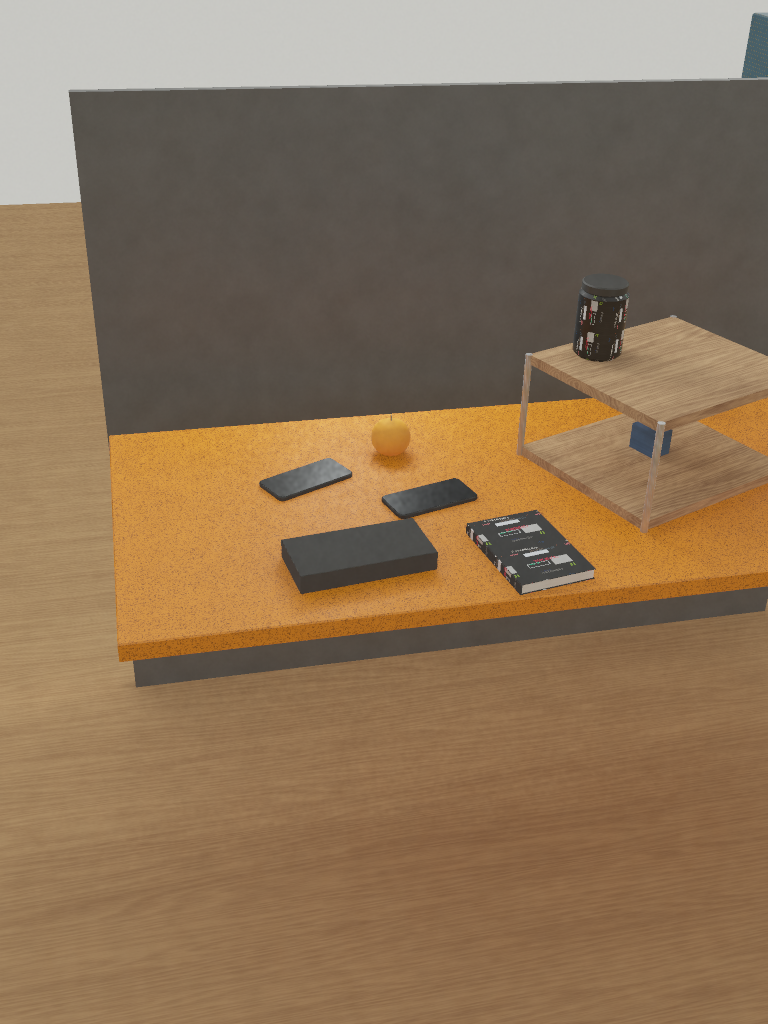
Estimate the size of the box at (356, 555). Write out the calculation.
Real size ≈ 21.1 cm
Endpoints: (287, 567), (431, 543)
Apparent size = sqrt((431 - 287)^2 + (567 - 543)^2) = 146 px
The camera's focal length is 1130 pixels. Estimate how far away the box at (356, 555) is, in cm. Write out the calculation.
Distance from the camera = focal length * real size / apparent size = 1130 * 21.1 / 146 = 163.3 cm
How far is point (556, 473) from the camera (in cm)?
188.5
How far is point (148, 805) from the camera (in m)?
2.246
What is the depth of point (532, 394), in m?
2.397
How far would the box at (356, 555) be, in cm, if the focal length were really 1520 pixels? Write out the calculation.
Distance from the camera = focal length * real size / apparent size = 1520 * 21.1 / 146 = 219.7 cm
